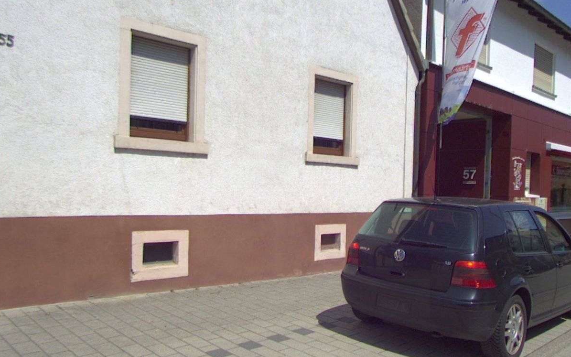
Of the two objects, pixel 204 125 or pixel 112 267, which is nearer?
pixel 112 267

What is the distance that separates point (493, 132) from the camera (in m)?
13.0

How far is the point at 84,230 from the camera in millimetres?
5550

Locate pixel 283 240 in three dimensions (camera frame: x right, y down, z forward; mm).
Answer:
(-31, 940, 7469)

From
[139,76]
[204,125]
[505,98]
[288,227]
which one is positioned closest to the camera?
[139,76]

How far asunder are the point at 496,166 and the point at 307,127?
743 cm

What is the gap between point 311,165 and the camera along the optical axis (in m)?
7.93

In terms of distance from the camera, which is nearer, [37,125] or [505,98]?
[37,125]

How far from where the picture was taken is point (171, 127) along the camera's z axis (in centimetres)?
668

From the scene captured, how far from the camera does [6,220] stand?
16.6 ft

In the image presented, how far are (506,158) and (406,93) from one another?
190 inches

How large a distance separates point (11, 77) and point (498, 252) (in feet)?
16.9

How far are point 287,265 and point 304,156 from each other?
174cm

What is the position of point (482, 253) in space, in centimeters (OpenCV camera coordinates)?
(164, 60, 392)

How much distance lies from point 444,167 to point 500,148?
5.45ft

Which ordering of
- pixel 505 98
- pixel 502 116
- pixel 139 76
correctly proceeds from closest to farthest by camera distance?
pixel 139 76 → pixel 505 98 → pixel 502 116

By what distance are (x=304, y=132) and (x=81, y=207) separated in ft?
12.1

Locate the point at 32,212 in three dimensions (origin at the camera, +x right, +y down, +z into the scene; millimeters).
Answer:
(-2787, 366, 5225)

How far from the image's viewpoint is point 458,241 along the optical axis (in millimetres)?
4295

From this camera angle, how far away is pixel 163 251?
637cm

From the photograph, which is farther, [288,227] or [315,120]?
[315,120]

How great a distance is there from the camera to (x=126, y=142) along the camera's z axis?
19.3ft

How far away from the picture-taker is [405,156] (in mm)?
9598
